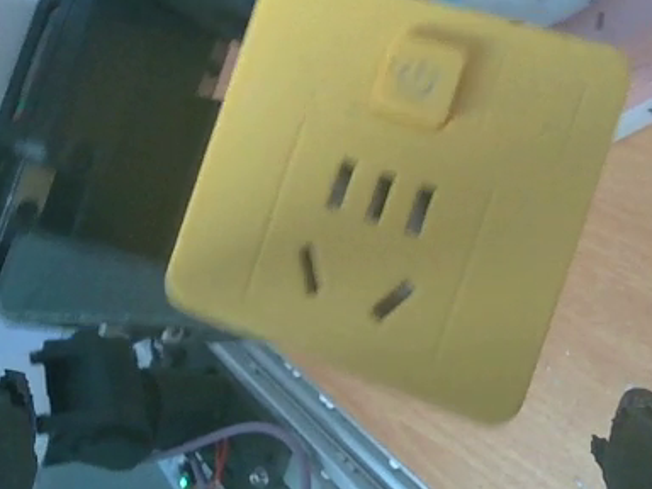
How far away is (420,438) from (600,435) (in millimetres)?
112

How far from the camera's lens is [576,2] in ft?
0.853

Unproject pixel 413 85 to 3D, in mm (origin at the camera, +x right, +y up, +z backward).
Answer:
(13, 24, -98)

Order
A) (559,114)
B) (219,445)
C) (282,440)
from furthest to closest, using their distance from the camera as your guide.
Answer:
(219,445) → (282,440) → (559,114)

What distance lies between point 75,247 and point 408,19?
0.089 m

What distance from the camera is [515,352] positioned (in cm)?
9.8

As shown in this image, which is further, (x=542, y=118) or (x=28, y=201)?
(x=28, y=201)

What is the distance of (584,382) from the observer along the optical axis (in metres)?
0.343

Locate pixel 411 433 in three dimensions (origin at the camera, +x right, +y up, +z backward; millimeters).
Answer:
(52, -114, -418)

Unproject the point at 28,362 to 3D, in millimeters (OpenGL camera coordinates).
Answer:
(-204, -80, -460)

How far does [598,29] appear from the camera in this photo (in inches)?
10.31

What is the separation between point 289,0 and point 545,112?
1.71 inches

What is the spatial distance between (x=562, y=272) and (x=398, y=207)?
0.025 m

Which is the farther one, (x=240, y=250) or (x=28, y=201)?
(x=28, y=201)

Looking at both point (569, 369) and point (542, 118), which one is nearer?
point (542, 118)

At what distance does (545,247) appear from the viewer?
97mm

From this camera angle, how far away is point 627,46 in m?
0.259

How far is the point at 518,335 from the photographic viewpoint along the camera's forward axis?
0.098 meters

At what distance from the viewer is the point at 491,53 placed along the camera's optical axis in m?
0.098

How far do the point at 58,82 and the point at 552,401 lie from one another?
295mm

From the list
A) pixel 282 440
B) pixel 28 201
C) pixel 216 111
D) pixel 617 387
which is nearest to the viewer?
pixel 28 201

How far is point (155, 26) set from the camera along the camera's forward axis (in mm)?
166

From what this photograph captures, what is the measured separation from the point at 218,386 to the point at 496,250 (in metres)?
0.461
